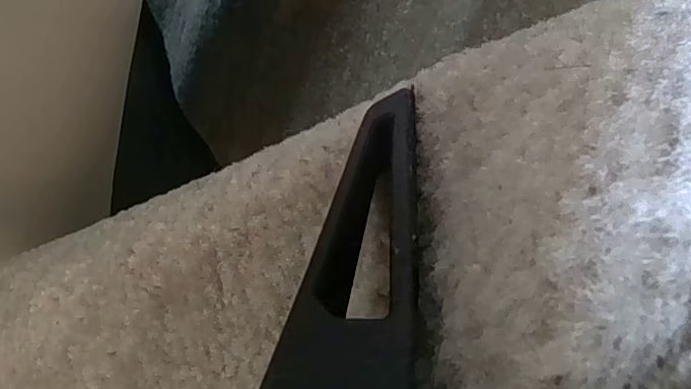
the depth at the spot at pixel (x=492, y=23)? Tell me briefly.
Looks like 0.29 m.
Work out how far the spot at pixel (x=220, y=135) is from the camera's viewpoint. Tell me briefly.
I'd estimate 0.47 m.
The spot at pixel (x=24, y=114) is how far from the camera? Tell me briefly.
Maybe 0.23 m.
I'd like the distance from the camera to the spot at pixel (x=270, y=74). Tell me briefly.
Somewhere near 0.42 m.
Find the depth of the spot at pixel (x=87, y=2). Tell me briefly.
Close to 0.22 m.
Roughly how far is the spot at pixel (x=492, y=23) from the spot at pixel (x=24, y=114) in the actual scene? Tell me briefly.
roughly 0.19 m
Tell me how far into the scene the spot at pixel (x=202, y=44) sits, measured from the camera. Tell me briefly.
Maybe 0.47 m.
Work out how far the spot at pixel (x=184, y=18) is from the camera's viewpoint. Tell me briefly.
The spot at pixel (x=184, y=18) sits about 0.49 m away.
